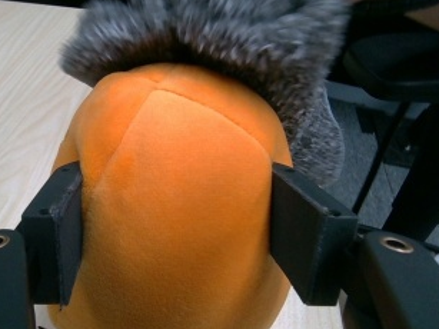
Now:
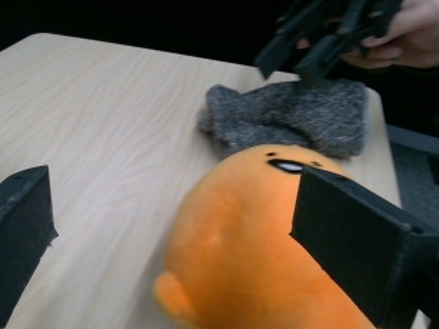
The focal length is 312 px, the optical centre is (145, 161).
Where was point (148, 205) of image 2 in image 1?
[35, 181]
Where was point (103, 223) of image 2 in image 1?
out of view
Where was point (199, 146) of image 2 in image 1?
hidden
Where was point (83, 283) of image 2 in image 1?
out of view
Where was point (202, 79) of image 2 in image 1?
hidden
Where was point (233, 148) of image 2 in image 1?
hidden
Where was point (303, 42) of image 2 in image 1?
out of view
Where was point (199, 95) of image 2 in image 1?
hidden
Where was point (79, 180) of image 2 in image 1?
out of view
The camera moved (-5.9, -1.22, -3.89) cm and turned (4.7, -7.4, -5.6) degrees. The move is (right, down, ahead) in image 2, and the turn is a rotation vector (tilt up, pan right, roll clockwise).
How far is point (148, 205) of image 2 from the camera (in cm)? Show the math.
Same point in image 1: (35, 181)
Lens distortion: small
With the camera's turn undone = (35, 181) rotated by (-4.7, 7.4, 5.6) degrees = (75, 197)
Shift in x = 75 - 148 = -73 px
Pixels from centre = 75 - 145 = -70 px
Depth = (focal length * move right - pixels from centre * move ahead) / shift = (312 * (-5.9) - (-70) * (-3.89)) / (-73) = (-1840.8 - 272.3) / (-73) = -2113.1 / (-73) = 28.9 cm
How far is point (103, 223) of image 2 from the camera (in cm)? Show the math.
Same point in image 1: out of view, so can't triangulate
Depth ≈ 27.8 cm
